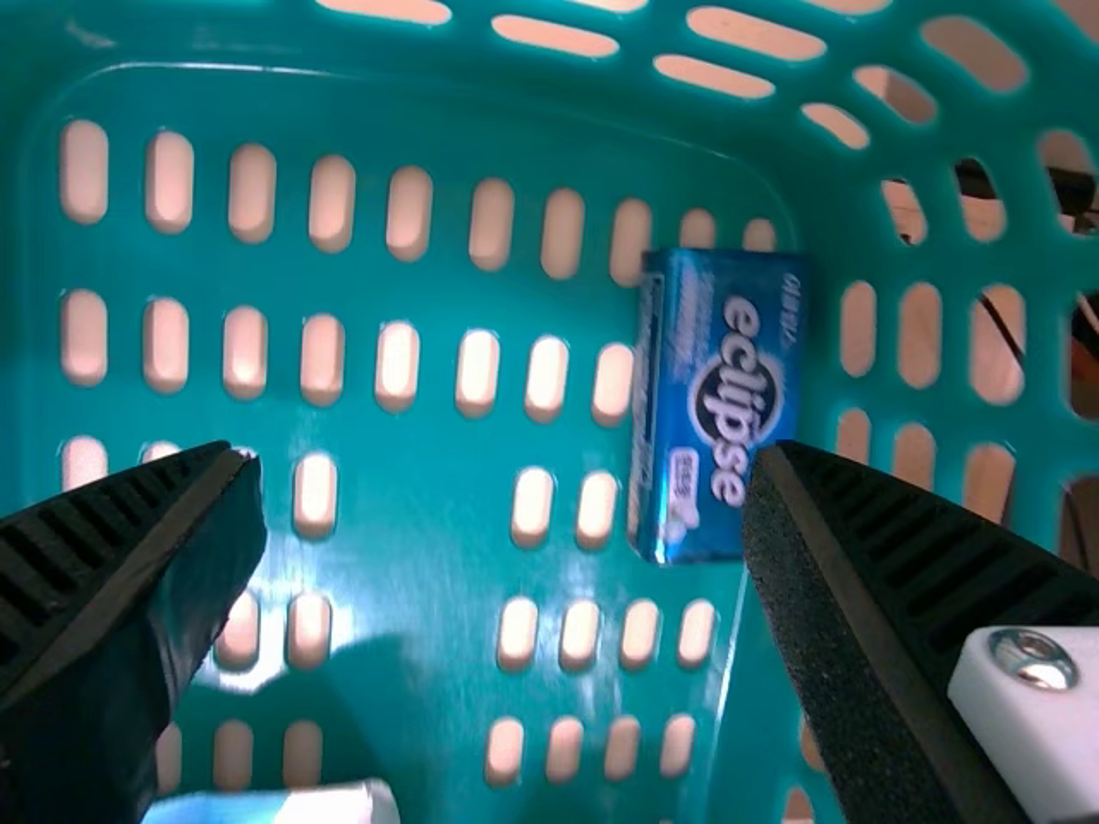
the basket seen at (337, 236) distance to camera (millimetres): 161
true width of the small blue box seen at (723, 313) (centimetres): 4
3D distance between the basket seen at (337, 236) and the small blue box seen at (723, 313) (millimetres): 94
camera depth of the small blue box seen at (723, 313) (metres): 0.16
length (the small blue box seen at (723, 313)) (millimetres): 75
